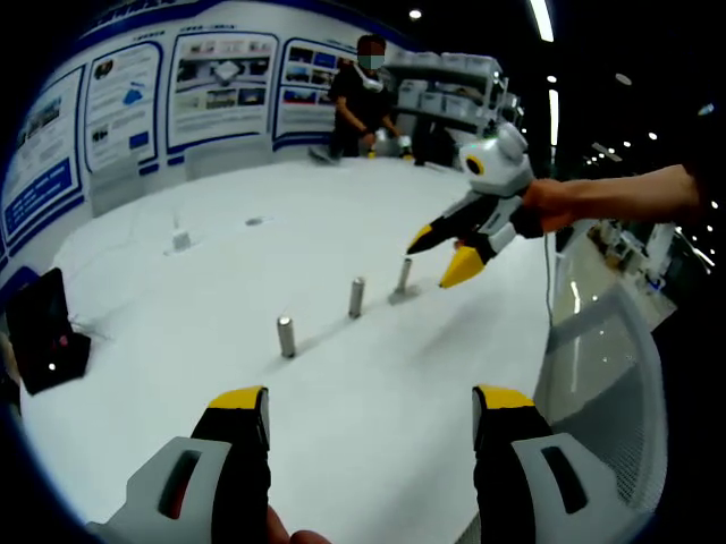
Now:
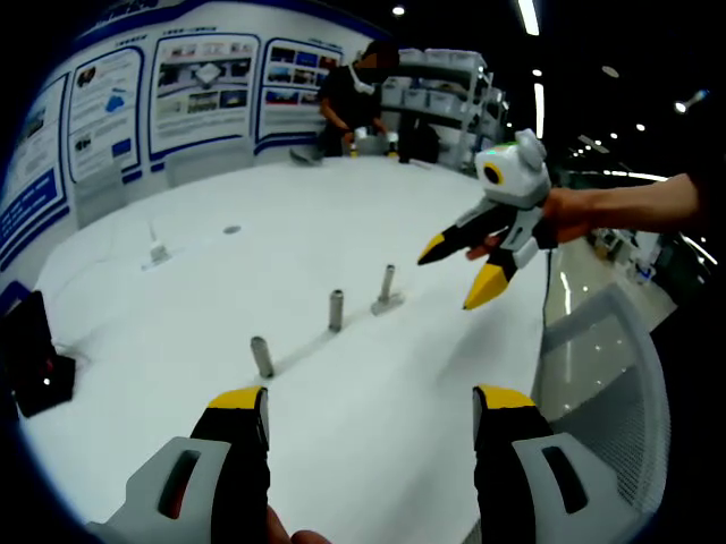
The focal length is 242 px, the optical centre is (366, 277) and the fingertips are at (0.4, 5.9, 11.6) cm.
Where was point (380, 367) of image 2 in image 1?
[396, 353]
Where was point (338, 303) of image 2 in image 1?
[359, 290]
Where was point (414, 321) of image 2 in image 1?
[430, 312]
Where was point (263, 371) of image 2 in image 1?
[286, 351]
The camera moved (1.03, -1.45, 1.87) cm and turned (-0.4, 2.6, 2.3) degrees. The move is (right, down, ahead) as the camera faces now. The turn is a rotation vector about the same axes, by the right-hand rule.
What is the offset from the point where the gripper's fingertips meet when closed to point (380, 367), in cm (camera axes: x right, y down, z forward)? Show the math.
In image 1: (396, 353)
Lens distortion: too large to triangulate
Depth by eye ≈ 25.4 cm
Right of the camera ≈ 1.5 cm
Down from the camera ≈ 10.0 cm
From the fingertips = (right, down, depth) - fingertips = (1.5, 10.0, 25.4) - (0.4, 5.9, 11.6) = (1.1, 4.1, 13.8) cm
Between the fingers? no
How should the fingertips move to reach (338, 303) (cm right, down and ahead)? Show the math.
In image 1: (359, 290)
Lens distortion: small
With the camera's turn undone = (359, 290) rotated by (0.4, -2.6, -2.3) degrees = (348, 289)
Parallax in y = 289 - 303 = -14 px
Pixels from centre = 289 - 277 = 12 px
Depth = (focal length * move down - pixels from centre * move ahead) / parallax = (242 * (-1.45) - 12 * 1.87) / (-14) = (-350.9 - 22.44) / (-14) = -373.34 / (-14) = 26.7 cm
Right of the camera = (x - centre x) * depth / focal length = (338 - 366) * 26.7 / 242 = -3.1 cm
Down from the camera = (y - centre y) * depth / focal length = (303 - 277) * 26.7 / 242 = 2.9 cm
From the fingertips = (right, down, depth) - fingertips = (-3.1, 2.9, 26.7) - (0.4, 5.9, 11.6) = (-3.5, -3.0, 15.1) cm
Between the fingers? no
